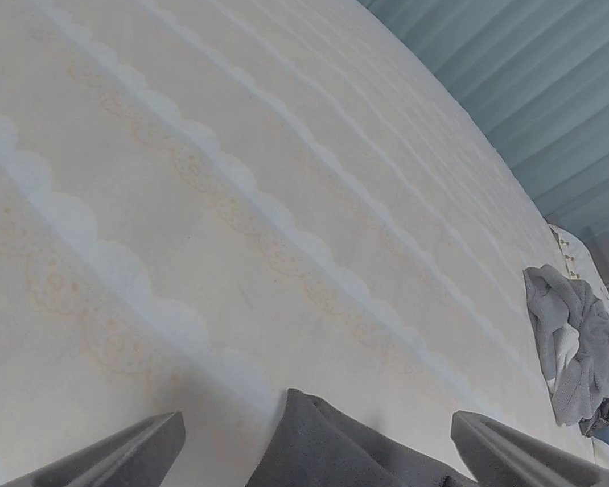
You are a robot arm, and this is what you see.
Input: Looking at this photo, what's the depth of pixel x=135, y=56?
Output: Approximately 0.151 m
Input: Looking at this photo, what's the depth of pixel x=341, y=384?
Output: Approximately 0.124 m
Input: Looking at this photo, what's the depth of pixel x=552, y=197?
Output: Approximately 1.186 m
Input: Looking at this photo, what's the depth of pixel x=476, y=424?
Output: Approximately 0.071 m
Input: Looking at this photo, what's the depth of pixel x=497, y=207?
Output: Approximately 0.472 m
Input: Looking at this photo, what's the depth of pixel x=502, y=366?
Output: Approximately 0.221 m
